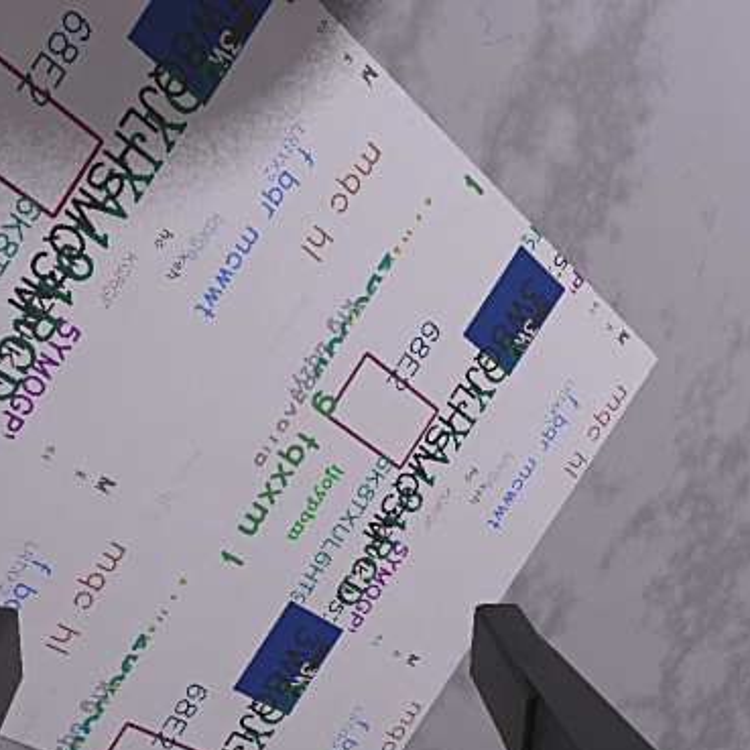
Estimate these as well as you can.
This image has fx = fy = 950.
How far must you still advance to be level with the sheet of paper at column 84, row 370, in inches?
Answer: The forward offset of the sheet of paper at column 84, row 370 from the gripper's fingertips along the gripper's pointing direction is 3.6 in.
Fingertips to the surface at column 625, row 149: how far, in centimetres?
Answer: Distance from the claw tips to the surface at column 625, row 149 is estimated at 22.1 cm.
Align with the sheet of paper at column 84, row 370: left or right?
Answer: The sheet of paper at column 84, row 370 lies to the gripper's left.
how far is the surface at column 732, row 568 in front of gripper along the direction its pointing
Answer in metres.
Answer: Depth-wise, along the approach, the surface at column 732, row 568 lies in front of the fingers by 0.203 m.
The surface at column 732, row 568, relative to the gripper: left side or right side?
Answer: In the photo, the surface at column 732, row 568 is found to the right of the gripper.
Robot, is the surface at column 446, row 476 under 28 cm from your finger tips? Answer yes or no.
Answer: yes
